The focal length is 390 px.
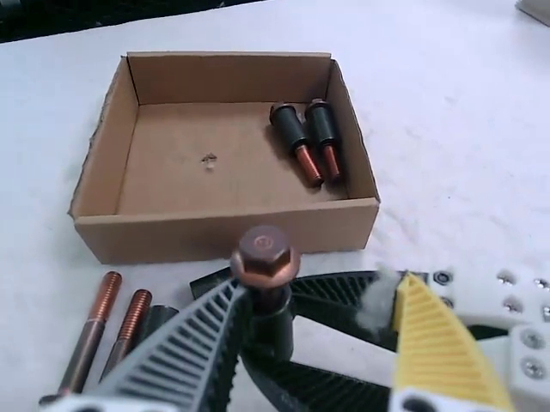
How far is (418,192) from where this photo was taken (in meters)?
0.258

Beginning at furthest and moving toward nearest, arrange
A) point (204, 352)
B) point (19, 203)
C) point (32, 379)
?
point (19, 203) > point (32, 379) > point (204, 352)

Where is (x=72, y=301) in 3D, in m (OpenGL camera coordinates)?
(-0.110, -0.051, -0.211)

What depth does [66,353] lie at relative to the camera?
198 mm

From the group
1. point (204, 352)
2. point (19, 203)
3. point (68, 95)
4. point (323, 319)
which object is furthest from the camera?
point (68, 95)

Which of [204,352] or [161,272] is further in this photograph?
[161,272]

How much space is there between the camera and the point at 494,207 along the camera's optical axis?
0.252m

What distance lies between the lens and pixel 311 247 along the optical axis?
0.228m

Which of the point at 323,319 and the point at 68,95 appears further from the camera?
the point at 68,95

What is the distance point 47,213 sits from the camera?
9.36 inches

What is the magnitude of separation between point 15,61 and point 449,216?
1.190ft

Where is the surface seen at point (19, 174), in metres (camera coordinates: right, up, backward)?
(-0.168, 0.021, -0.255)

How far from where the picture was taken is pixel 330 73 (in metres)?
0.296

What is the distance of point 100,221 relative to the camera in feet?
0.656

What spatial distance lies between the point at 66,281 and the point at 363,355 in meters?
0.165

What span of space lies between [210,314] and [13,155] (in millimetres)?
238

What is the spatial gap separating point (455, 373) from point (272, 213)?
0.132 meters

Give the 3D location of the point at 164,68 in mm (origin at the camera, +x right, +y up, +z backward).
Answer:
(-83, 103, -289)

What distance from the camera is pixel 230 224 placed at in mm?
209

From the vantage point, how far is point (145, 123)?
0.976 ft

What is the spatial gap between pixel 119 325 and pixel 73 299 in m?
0.032

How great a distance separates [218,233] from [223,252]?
0.017 metres
